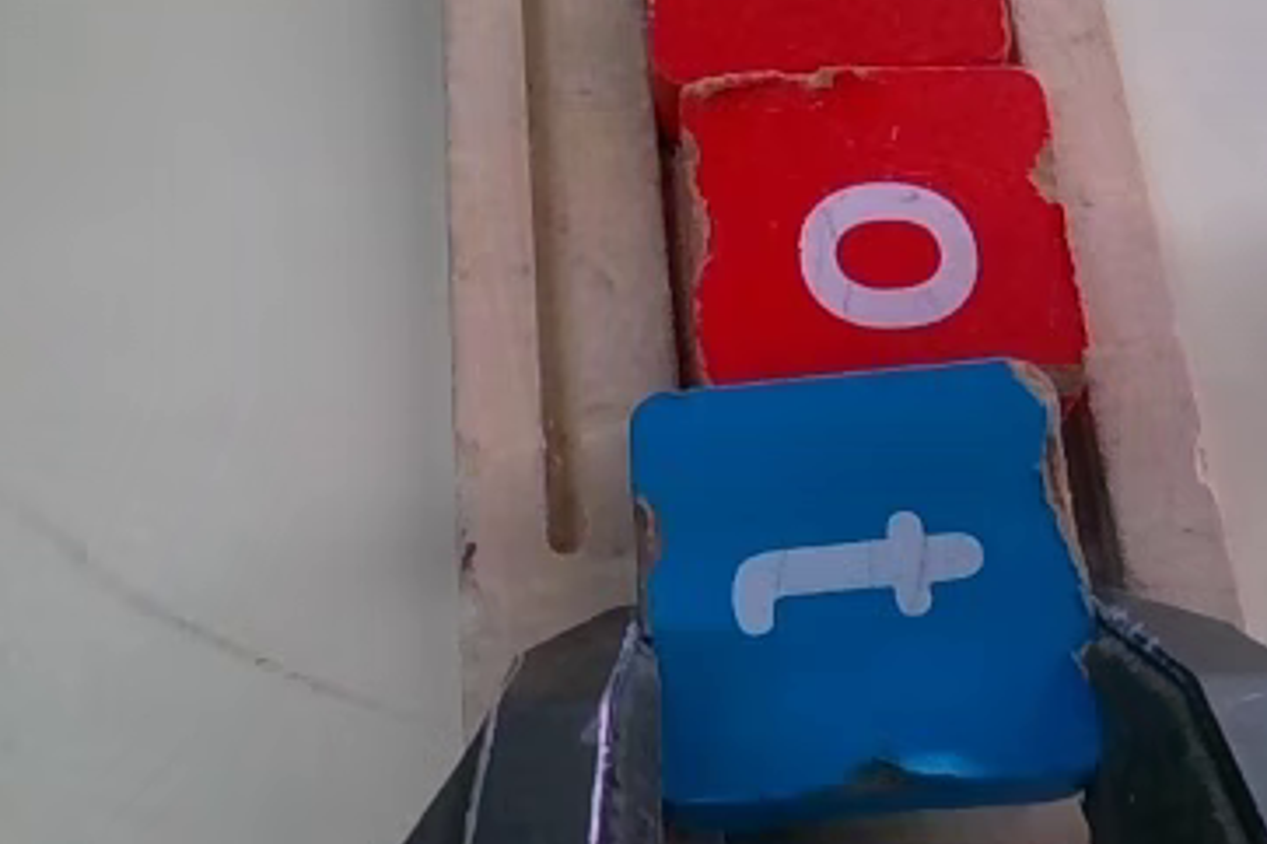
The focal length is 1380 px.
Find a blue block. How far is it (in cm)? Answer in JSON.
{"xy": [866, 586], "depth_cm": 9.5}
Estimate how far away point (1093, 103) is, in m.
0.13
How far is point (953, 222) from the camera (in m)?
0.11
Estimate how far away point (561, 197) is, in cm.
12.3
